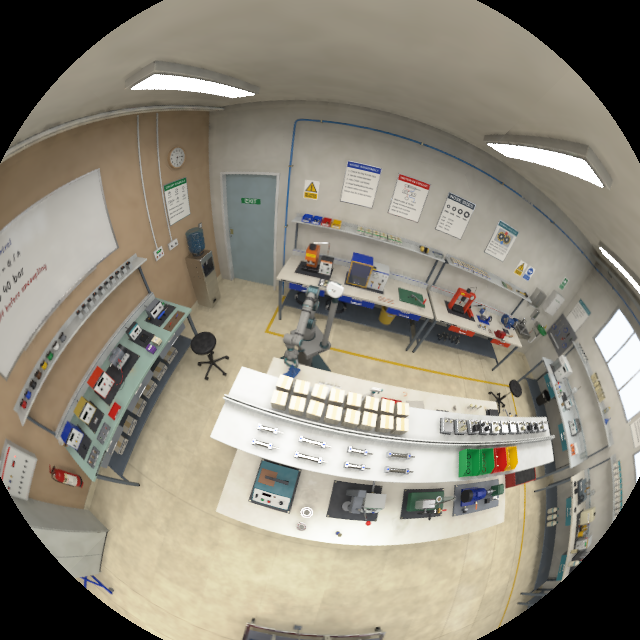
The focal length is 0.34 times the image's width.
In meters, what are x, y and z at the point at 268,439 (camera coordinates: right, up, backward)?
(-0.243, -0.564, -0.886)

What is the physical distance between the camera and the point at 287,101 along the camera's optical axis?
64.13 inches

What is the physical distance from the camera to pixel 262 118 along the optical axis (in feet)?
5.972

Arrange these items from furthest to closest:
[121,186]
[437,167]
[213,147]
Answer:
[213,147] > [437,167] > [121,186]

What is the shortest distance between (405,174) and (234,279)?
347.1cm

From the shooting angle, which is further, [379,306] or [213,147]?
[379,306]

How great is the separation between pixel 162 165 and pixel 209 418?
3.102 m

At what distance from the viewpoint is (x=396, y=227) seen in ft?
8.576

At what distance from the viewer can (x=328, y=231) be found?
288.7 cm

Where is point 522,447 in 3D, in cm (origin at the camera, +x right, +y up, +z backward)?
(147.8, -93.1, -85.7)

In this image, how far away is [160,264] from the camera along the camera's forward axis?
220.8cm

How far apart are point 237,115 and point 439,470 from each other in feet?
13.316

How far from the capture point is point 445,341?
10.790 feet

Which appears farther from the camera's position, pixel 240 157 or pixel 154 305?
pixel 240 157

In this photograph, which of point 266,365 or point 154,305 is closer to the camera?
point 154,305

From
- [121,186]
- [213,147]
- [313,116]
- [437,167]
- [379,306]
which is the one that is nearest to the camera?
[121,186]

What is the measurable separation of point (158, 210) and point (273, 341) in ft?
7.963

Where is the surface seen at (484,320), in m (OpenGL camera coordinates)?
(2.685, -0.008, -2.790)

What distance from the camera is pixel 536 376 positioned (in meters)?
2.932

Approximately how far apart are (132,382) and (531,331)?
6.619 m

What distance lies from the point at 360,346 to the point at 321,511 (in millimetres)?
2438

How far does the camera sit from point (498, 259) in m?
2.415

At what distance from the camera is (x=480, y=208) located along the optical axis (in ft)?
6.695
